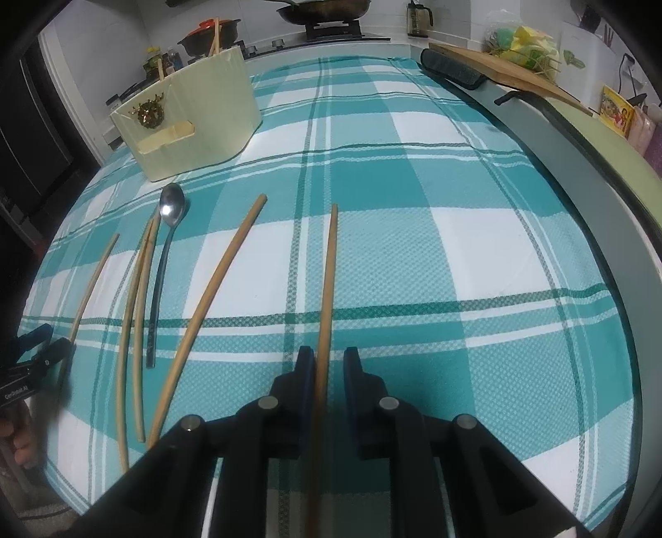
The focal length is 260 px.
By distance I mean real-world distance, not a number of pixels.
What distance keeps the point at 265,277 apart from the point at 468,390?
13.6 centimetres

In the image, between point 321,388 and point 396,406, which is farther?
point 321,388

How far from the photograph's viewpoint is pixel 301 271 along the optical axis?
157mm

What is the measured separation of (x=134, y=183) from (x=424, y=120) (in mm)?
416

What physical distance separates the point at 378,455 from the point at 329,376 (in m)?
0.06

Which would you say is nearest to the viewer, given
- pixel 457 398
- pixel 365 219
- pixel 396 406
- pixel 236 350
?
pixel 396 406

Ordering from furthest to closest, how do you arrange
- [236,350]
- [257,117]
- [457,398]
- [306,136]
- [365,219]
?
[257,117] → [306,136] → [365,219] → [236,350] → [457,398]

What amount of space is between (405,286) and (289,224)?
0.305ft

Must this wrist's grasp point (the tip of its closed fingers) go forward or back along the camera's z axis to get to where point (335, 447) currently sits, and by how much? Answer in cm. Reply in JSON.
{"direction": "back", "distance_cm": 2.4}

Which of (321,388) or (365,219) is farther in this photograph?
(365,219)

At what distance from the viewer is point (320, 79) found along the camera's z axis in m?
0.38

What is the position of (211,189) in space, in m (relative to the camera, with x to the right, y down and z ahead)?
(-0.114, -0.096, 0.221)

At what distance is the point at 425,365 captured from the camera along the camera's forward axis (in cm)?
11.8

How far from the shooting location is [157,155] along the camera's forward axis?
228 millimetres

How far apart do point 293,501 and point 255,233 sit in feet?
0.57

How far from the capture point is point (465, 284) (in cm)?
13.6

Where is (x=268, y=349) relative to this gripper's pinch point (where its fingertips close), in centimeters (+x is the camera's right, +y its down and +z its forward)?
(-3.3, -0.2, 0.6)

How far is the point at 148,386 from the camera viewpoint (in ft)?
0.42

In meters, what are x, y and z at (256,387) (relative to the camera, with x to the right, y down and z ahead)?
(-0.037, 0.054, 0.125)

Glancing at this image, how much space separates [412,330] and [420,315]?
10 millimetres

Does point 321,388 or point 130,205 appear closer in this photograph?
point 321,388

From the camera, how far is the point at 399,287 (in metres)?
0.14

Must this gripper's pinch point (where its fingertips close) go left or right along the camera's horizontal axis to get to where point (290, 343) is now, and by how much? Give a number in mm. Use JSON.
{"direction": "left", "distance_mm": 21}

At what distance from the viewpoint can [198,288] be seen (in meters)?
0.16

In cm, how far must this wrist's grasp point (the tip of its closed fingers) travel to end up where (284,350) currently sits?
2.4

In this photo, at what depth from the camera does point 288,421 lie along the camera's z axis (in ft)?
0.22

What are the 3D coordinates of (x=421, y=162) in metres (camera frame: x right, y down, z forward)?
(0.085, -0.111, 0.197)
